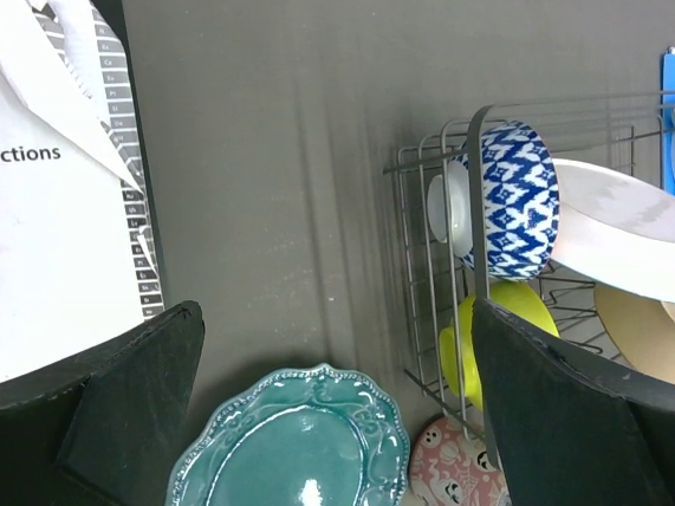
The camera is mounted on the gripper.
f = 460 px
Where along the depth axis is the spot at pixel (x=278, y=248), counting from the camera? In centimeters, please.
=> About 33 centimeters.
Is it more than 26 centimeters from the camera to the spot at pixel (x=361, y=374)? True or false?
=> true
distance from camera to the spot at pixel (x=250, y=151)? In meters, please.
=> Roughly 0.31 meters.
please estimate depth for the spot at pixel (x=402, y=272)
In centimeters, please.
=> I'd estimate 40 centimeters.
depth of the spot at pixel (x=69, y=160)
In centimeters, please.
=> 24 centimeters from the camera.
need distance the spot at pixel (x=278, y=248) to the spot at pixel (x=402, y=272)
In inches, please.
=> About 5 inches.
